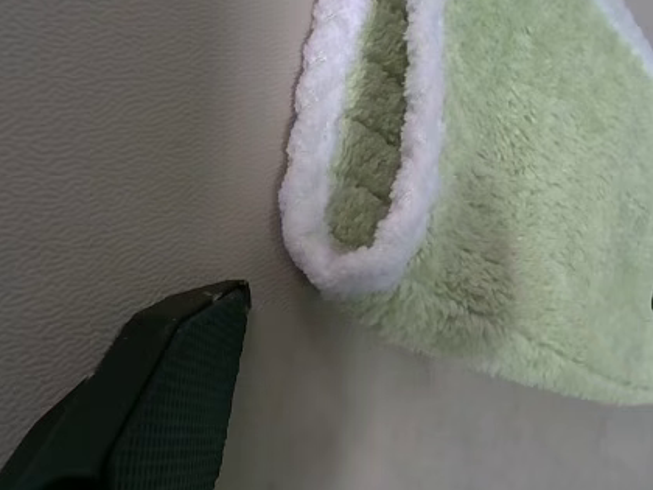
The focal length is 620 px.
Could you check which is nearer to the camera, the point at (142, 33) or the point at (95, 388)? Answer in JSON.

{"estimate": "point at (95, 388)"}

Could you check which is nearer to the camera, the point at (324, 369) or the point at (451, 483)? Answer in JSON.

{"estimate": "point at (324, 369)"}

Could you check which is nearer to the camera, the point at (624, 143) or the point at (269, 106)? Answer in JSON.

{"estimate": "point at (269, 106)"}

What's the range from the camera to the point at (506, 251) in inches? Roughly is fine. Answer in JSON.

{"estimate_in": 5}

Can you measure the point at (624, 143) to the point at (324, 369) in inches? Roughly is fine. Answer in JSON.

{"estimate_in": 5}

How far is the point at (95, 388) away from the point at (506, 251) in inches? Roughly is fine. Answer in JSON.

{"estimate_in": 4}

Please determine how far apart the point at (142, 33) and the point at (269, 106) are. [inches] Roughly is fine. Answer in JSON.

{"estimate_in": 1}

